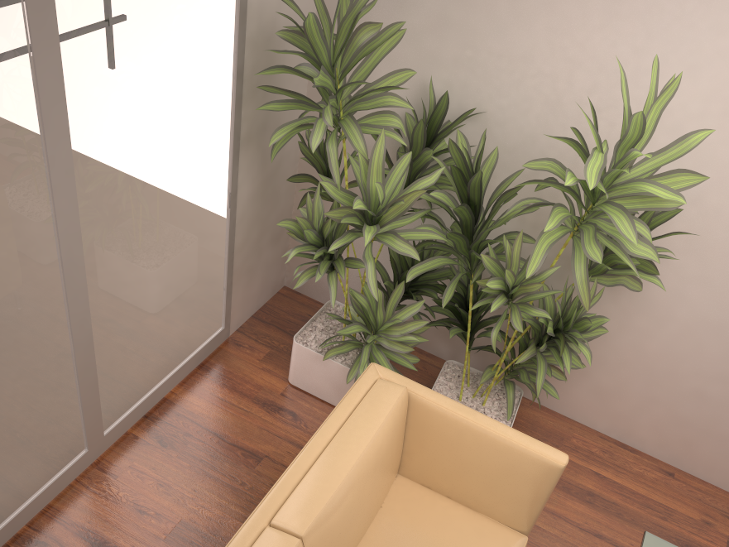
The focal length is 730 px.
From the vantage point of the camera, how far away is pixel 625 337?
360 centimetres

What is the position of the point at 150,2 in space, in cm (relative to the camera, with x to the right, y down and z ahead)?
(-71, -89, 249)

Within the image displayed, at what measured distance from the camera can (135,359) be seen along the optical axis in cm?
326

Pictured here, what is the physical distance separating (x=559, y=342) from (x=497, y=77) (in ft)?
3.92

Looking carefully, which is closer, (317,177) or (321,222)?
(321,222)

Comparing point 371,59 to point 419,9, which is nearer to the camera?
point 371,59

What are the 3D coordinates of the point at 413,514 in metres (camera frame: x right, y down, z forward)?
(0.19, 0.96, 2.85)

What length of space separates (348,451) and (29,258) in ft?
4.09

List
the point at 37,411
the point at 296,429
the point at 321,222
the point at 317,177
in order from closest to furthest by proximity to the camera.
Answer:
the point at 37,411 < the point at 321,222 < the point at 296,429 < the point at 317,177

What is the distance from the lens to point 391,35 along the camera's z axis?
9.02 ft

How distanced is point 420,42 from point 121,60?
1.43 metres

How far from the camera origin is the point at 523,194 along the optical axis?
3.49 m

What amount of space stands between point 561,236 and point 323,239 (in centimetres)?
105

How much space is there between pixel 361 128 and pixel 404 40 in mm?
678

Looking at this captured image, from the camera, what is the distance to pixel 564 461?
269cm

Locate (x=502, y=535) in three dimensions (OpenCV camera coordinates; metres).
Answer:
(0.55, 1.04, 2.83)

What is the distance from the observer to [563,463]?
2678mm

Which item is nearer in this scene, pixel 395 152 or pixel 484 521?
pixel 484 521

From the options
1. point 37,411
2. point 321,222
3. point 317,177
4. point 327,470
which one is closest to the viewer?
point 327,470

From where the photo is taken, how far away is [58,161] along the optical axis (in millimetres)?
2371

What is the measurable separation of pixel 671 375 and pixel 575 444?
63cm

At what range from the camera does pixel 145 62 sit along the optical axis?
2.58 m

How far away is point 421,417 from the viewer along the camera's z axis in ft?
9.39
